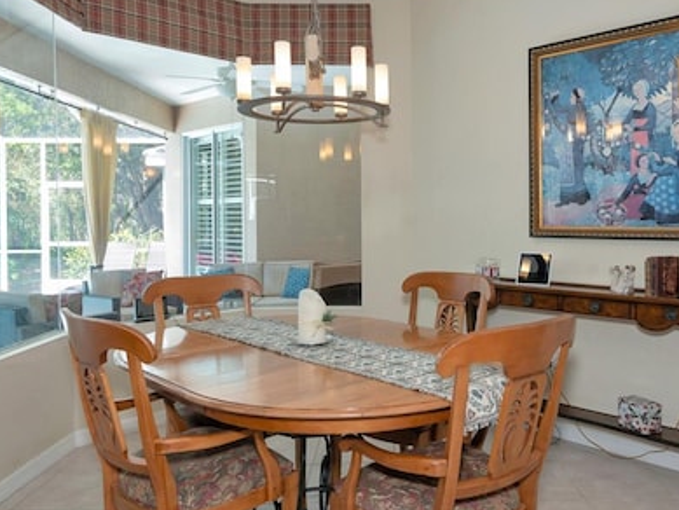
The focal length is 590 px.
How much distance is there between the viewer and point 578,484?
9.01ft

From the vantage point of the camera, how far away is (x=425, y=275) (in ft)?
9.40

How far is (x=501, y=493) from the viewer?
5.60 ft

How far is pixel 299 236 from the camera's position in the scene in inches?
167

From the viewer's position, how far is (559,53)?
10.2ft

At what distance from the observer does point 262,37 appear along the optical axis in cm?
394

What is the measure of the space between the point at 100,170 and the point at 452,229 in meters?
2.33

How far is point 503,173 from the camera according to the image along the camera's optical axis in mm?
3484

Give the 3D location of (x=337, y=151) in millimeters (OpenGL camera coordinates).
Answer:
(-2, 736, -4154)

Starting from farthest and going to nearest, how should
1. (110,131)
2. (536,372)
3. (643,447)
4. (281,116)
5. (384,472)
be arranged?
(110,131), (643,447), (281,116), (384,472), (536,372)

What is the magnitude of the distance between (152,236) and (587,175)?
2934 mm

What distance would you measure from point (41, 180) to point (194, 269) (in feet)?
4.02

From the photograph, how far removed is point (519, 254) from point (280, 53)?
1888 millimetres

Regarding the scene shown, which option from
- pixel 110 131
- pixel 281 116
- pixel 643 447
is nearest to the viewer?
pixel 281 116

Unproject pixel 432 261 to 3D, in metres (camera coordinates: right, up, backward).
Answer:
(0.63, -0.04, -3.92)

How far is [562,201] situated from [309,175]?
180cm

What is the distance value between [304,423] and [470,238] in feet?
7.81

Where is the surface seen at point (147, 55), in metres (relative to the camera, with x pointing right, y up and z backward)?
(-1.22, 1.30, -3.90)

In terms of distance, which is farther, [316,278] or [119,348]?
[316,278]

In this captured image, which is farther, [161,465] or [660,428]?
[660,428]

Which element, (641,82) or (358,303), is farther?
(358,303)

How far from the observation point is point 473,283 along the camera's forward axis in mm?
2643

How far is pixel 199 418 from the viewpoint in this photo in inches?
98.8
